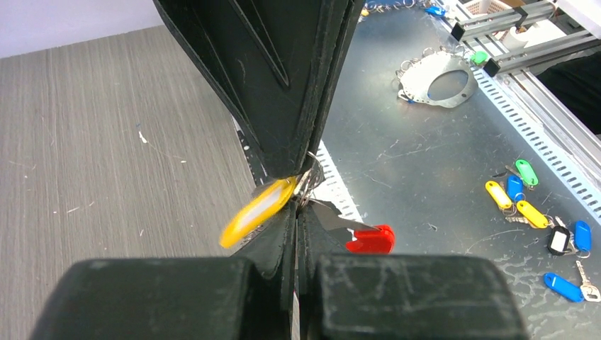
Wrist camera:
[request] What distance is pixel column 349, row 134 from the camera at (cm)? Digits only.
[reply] 52.5
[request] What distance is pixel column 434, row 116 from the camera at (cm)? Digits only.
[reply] 54.8
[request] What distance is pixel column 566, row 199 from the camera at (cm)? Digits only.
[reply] 47.6
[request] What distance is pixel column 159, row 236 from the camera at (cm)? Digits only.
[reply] 43.4
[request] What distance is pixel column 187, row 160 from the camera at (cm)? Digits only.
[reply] 49.4
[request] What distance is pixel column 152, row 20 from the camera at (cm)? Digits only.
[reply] 64.8
